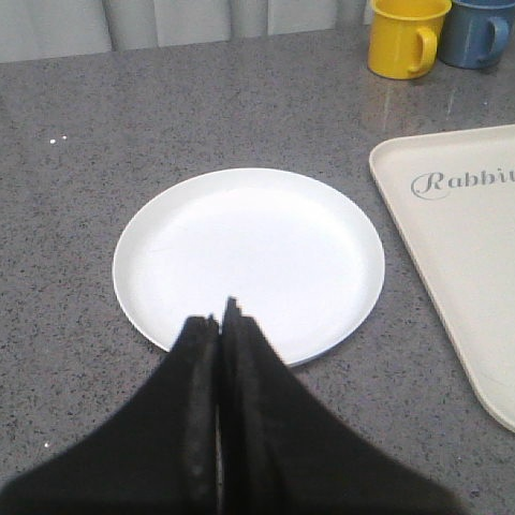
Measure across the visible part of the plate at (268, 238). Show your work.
True span ≈ 18.4 cm
Opposite edges: (116, 246), (382, 279)
Span in the image = √((382 − 116)² + (279 − 246)²) = 268 px
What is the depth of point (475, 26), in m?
0.523
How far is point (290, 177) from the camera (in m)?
0.422
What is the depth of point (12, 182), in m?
0.471
